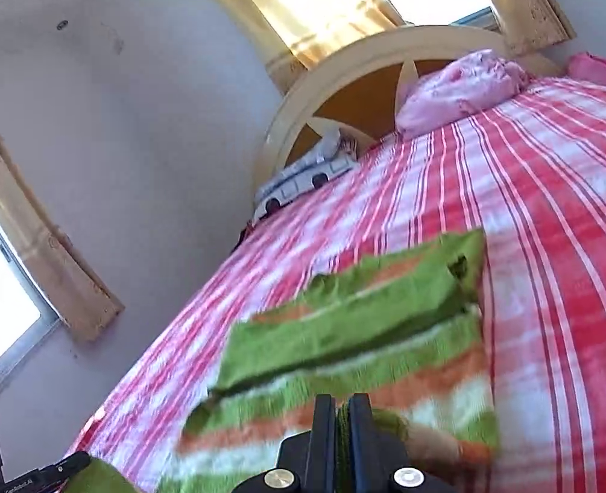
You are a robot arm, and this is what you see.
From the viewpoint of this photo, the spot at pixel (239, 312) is 797 mm away.
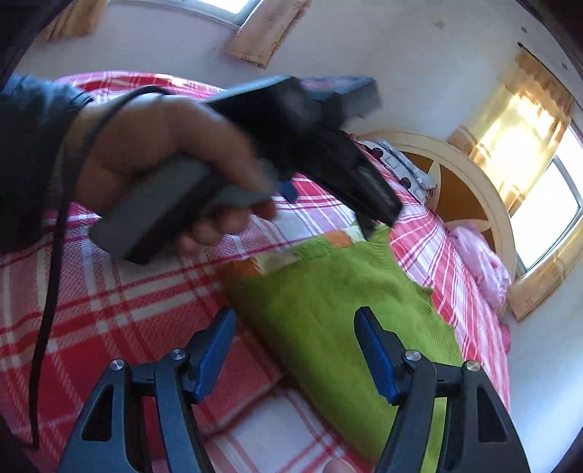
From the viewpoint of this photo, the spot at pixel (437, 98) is 1234 mm away.
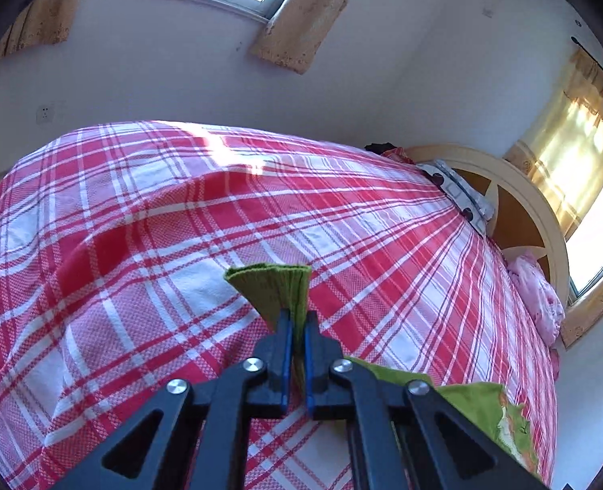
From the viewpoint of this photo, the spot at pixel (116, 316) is 119 mm away.
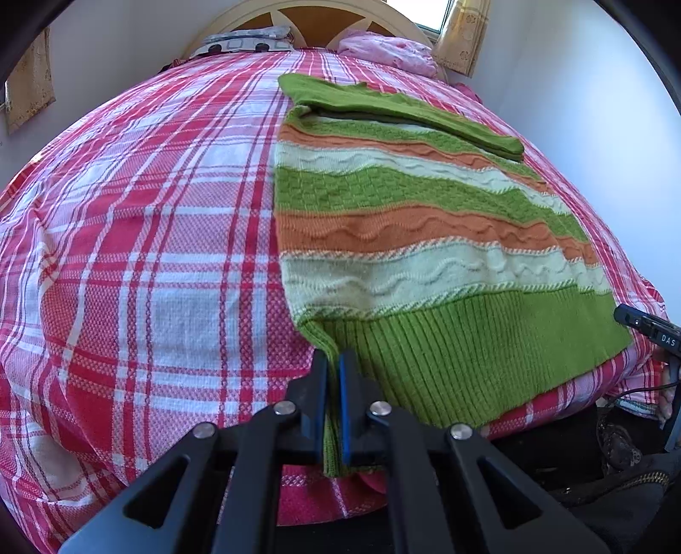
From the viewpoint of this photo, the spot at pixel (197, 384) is 115 mm away.
